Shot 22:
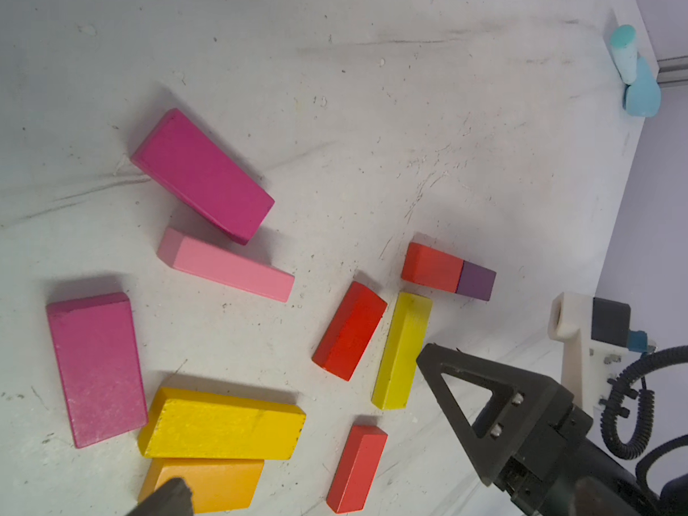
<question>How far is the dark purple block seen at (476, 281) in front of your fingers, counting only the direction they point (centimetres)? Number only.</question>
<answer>25.9</answer>
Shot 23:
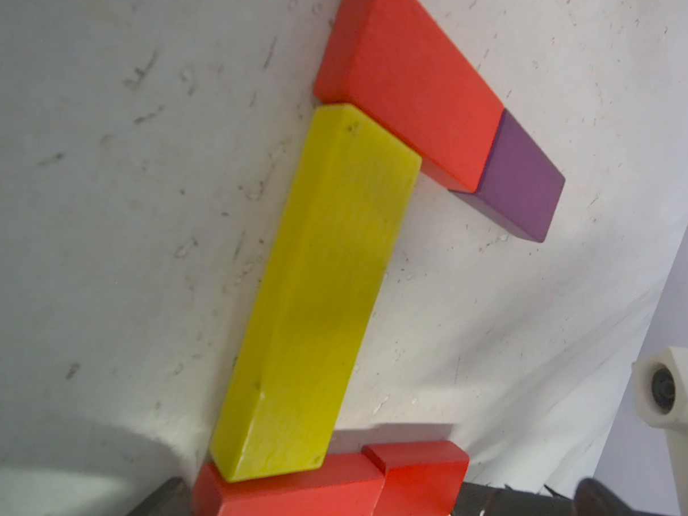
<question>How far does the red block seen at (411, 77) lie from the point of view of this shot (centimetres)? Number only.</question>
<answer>9.7</answer>
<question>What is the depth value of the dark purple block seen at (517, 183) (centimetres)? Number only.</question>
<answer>14.3</answer>
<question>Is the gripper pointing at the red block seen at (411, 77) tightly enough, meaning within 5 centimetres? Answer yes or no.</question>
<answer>no</answer>
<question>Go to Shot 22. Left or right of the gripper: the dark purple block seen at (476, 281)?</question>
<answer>right</answer>
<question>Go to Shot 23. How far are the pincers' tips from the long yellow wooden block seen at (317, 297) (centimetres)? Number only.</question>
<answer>5.0</answer>
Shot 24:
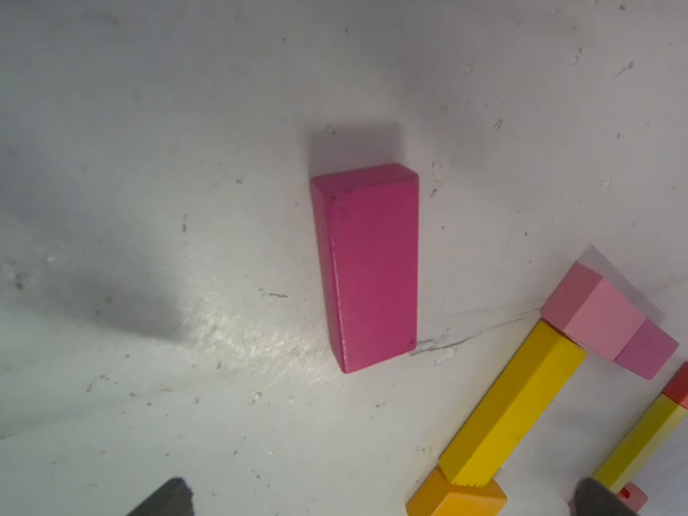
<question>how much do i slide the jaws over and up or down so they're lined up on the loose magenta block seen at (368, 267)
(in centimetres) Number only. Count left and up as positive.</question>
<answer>0.5, 4.1</answer>
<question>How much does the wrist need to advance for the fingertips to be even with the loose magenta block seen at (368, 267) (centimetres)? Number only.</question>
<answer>4.1</answer>
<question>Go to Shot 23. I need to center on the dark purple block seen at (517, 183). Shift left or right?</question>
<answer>right</answer>
